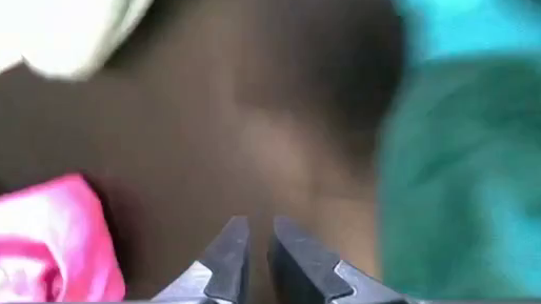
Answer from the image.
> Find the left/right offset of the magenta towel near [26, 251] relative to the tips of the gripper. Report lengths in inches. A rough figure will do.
Left 5 inches.
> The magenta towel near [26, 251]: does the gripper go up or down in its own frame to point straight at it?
Down.
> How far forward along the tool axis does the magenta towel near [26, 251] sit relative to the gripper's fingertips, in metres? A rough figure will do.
Approximately 0.09 metres.
